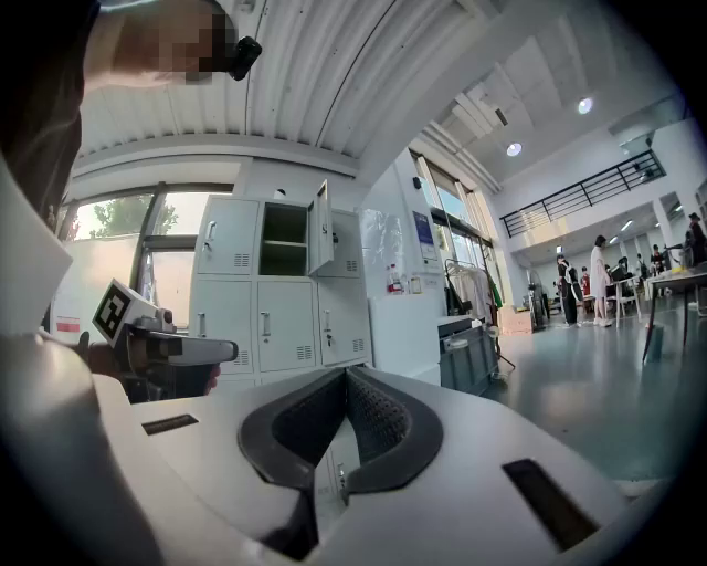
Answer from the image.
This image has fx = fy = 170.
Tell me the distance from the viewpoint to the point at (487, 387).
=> 1392 mm
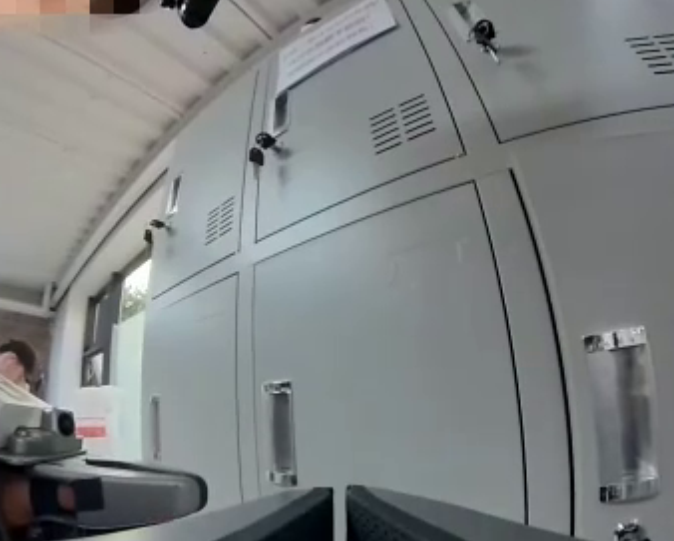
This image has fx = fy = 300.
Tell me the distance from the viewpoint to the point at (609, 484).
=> 117 mm
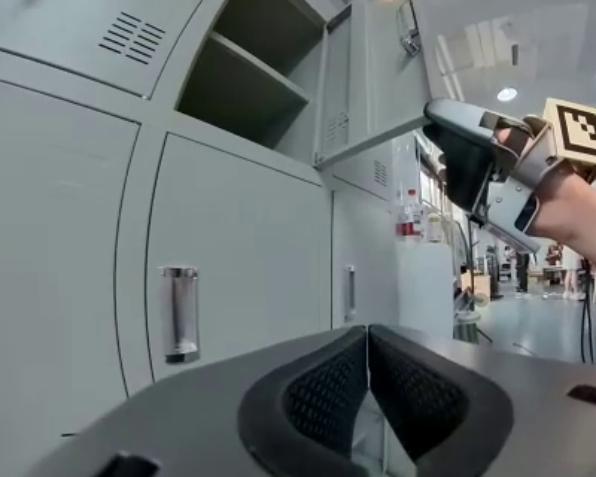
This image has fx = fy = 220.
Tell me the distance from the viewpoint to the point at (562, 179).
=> 106 mm
